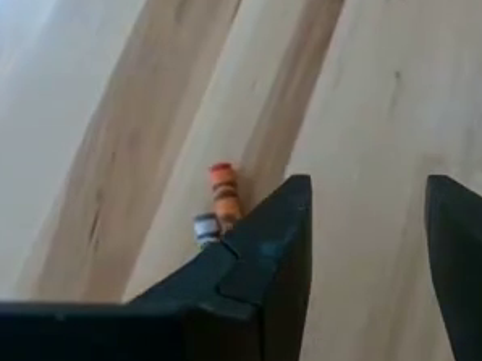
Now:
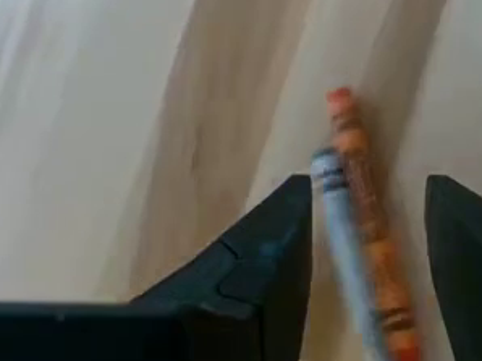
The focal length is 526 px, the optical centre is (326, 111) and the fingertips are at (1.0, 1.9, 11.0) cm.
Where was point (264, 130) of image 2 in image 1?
[155, 199]
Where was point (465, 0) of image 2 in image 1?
[325, 96]
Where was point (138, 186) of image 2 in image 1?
[41, 241]
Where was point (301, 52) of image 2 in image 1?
[192, 133]
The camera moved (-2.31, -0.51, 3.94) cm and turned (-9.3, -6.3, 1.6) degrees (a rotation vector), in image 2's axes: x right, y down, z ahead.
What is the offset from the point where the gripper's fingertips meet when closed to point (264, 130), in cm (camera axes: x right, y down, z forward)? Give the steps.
Same point in image 1: (155, 199)
Lens distortion: small
Without the rotation = (155, 199) rotated by (9.3, 6.3, -1.6) degrees = (220, 115)
Disparity in x = 220 − 264 = -44 px
Pixels from centre = 220 − 326 = -106 px
Depth = (focal length × move right − pixels from centre × move ahead) ÷ disparity = (526 × (-2.31) − (-106) × 3.94) ÷ (-44) = (-1215.06 − (-417.64)) ÷ (-44) = -797.42 ÷ (-44) = 18.1 cm
Right of the camera = (x − centre x) × depth ÷ focal length = (264 − 326) × 18.1 ÷ 526 = -2.1 cm
Down from the camera = (y − centre y) × depth ÷ focal length = (130 − 111) × 18.1 ÷ 526 = 0.7 cm
From the fingertips = (right, down, depth) − fingertips = (-2.1, 0.7, 18.1) − (1.0, 1.9, 11.0) = (-3.1, -1.2, 7.1) cm
Between the fingers? no
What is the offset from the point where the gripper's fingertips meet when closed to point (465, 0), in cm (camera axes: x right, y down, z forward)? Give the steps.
Same point in image 1: (325, 96)
Lens distortion: small
Without the rotation = (325, 96) rotated by (9.3, 6.3, -1.6) degrees = (382, 8)
Disparity in x = 382 − 465 = -83 px
Pixels from centre = 382 − 326 = 56 px
Depth = (focal length × move right − pixels from centre × move ahead) ÷ disparity = (526 × (-2.31) − 56 × 3.94) ÷ (-83) = (-1215.06 − 220.64) ÷ (-83) = -1435.7 ÷ (-83) = 17.3 cm
Right of the camera = (x − centre x) × depth ÷ focal length = (465 − 326) × 17.3 ÷ 526 = 4.6 cm
Down from the camera = (y − centre y) × depth ÷ focal length = (0 − 111) × 17.3 ÷ 526 = -3.7 cm
From the fingertips = (right, down, depth) − fingertips = (4.6, -3.7, 17.3) − (1.0, 1.9, 11.0) = (3.6, -5.6, 6.3) cm
Between the fingers? no
